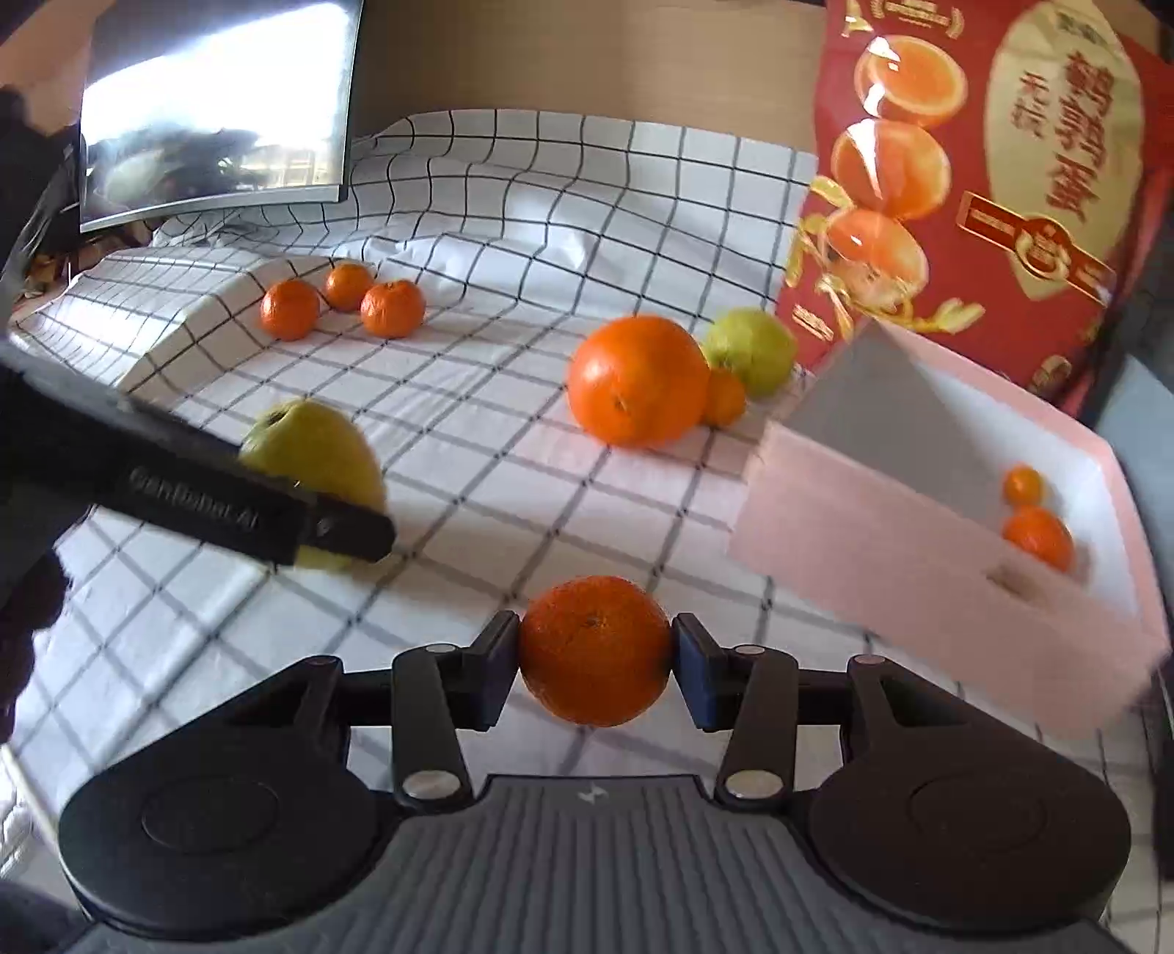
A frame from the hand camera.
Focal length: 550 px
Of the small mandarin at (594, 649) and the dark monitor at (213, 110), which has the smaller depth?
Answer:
the small mandarin
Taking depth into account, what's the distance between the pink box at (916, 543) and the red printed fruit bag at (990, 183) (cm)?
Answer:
25.0 cm
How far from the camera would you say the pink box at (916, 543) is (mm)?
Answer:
169 mm
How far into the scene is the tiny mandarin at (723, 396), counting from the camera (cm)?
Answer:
29.3 cm
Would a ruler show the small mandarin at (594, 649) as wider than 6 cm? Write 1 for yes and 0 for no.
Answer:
0
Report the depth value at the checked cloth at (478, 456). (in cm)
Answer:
26.9 cm
